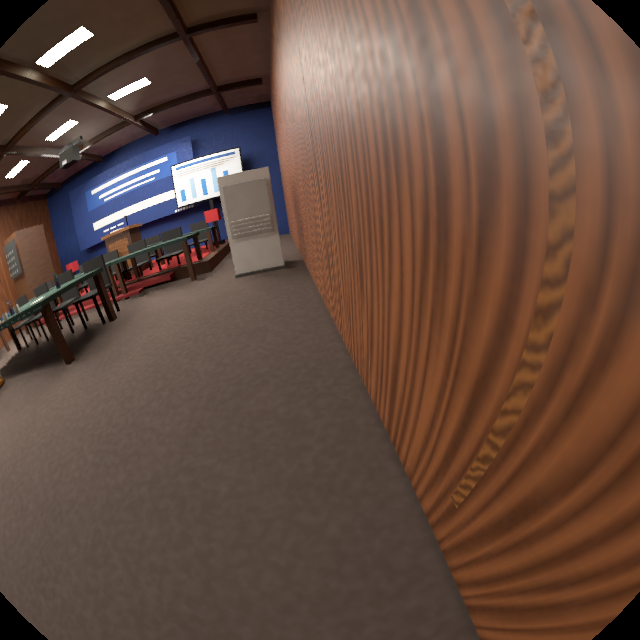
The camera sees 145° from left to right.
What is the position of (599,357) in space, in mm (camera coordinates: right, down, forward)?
(275, 37, 136)

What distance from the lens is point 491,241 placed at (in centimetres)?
27.9

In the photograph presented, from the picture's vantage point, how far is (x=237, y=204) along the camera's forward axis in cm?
299.2

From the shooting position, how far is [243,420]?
43.64 inches

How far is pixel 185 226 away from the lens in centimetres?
657.4

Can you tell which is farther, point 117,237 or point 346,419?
point 117,237

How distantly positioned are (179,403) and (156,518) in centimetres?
70.6

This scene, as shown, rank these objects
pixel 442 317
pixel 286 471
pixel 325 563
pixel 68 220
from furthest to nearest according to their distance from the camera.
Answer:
pixel 68 220 → pixel 286 471 → pixel 325 563 → pixel 442 317

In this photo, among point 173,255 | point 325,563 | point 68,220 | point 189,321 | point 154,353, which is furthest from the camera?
point 68,220

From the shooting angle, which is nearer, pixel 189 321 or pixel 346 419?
pixel 346 419

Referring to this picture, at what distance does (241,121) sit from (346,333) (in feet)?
24.55

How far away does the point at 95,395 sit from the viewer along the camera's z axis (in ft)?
4.28

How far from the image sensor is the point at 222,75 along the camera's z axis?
3335 mm

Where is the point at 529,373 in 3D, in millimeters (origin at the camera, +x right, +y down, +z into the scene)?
(271, 69, 244)

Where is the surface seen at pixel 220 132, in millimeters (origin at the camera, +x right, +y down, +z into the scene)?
(-2888, -5441, 5531)

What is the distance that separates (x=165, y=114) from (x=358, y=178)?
7430 mm

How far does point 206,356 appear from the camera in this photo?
5.453ft

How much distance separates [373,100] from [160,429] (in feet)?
5.25

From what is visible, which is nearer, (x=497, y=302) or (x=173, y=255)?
(x=497, y=302)

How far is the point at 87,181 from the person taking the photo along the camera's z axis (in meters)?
4.76

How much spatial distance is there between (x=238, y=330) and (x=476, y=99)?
6.564 ft

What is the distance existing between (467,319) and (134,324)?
3213 millimetres

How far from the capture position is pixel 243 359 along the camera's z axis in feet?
5.19
